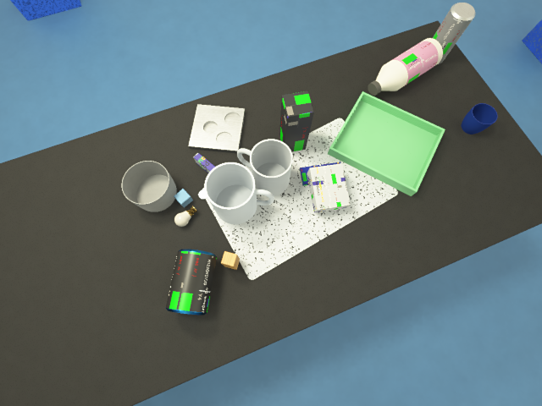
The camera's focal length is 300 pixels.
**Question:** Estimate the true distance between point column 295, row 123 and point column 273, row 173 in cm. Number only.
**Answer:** 13.0

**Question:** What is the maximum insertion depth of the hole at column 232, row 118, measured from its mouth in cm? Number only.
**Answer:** 0.5

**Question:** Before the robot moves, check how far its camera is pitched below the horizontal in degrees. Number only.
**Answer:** 71

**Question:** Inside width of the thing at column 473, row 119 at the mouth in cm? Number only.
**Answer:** 5.3

